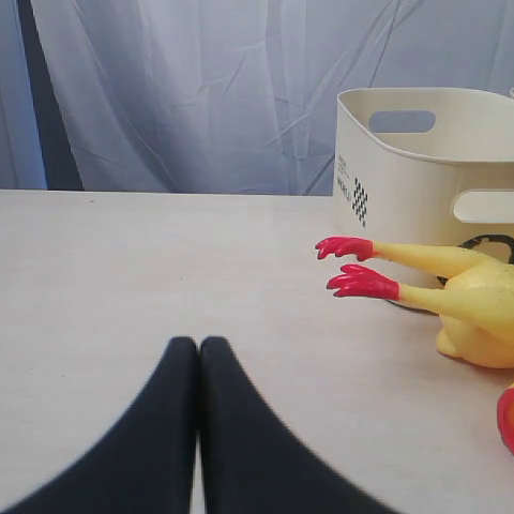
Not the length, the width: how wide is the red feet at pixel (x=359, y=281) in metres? Around 0.020 meters, I'd say.
